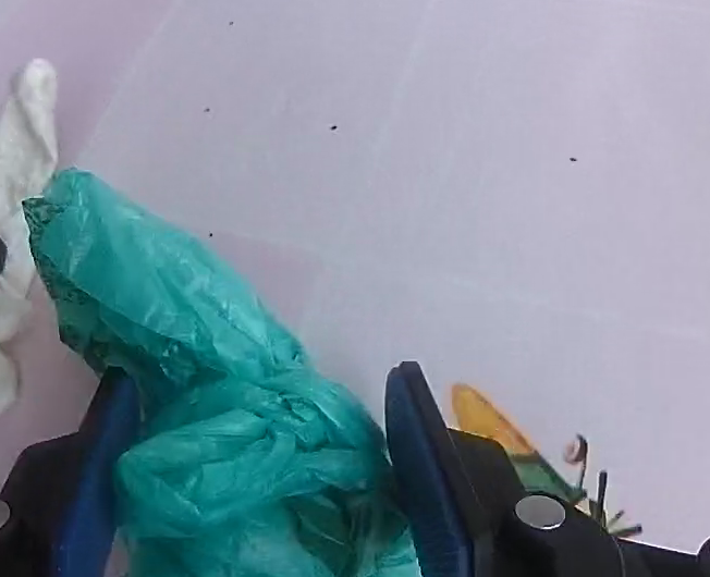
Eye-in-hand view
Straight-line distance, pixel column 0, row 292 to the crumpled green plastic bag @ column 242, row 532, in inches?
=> 4.4 in
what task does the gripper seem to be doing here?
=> picking up the green bag
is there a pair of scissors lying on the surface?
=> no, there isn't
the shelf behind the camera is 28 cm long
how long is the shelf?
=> 28 cm
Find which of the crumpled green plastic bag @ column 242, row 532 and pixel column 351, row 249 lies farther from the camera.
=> pixel column 351, row 249
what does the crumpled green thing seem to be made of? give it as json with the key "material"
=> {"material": "plastic"}
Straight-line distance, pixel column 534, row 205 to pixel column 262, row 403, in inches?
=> 2.9 in
